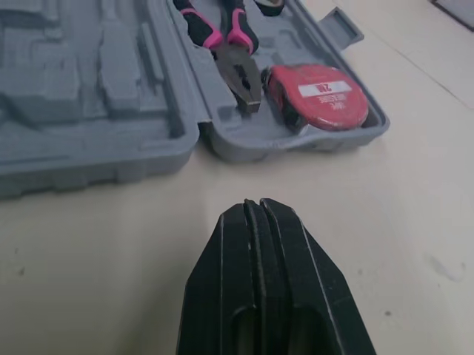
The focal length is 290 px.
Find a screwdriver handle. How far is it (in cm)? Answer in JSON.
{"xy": [203, 32], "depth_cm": 19.4}
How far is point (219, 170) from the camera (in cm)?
15.4
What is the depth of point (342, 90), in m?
0.190
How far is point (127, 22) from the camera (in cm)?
18.3
